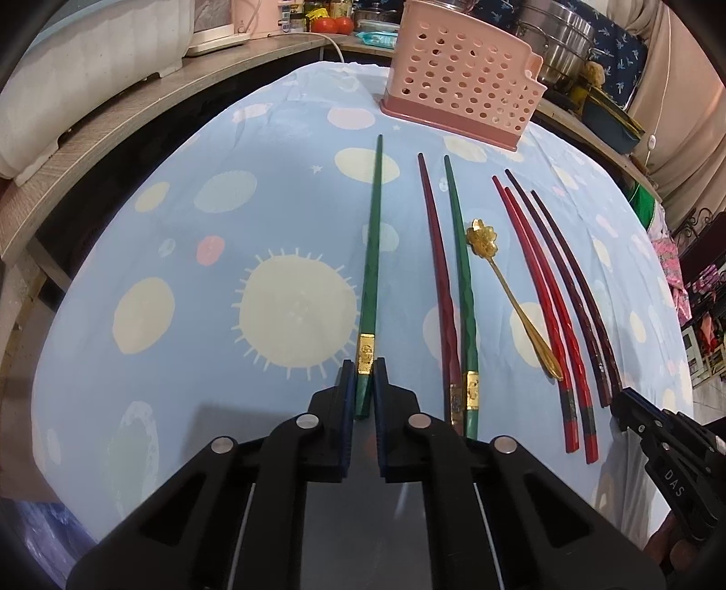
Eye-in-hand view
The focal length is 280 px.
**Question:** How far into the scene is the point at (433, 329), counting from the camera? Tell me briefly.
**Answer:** About 14.4 centimeters from the camera.

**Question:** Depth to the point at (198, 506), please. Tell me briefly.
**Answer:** Estimated at 3.9 centimeters.

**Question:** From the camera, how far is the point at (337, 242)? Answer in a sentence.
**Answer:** The depth is 16.3 centimeters.

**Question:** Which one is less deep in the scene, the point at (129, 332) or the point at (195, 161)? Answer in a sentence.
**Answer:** The point at (129, 332) is closer to the camera.

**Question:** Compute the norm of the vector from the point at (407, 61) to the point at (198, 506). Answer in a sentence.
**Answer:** It's about 34.6 centimeters.

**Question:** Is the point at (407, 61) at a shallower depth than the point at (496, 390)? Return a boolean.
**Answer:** False

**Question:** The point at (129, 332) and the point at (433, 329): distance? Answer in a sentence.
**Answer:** My estimate is 17.1 centimeters.

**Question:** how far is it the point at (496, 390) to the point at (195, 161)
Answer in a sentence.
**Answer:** It comes to 28.1 centimeters.

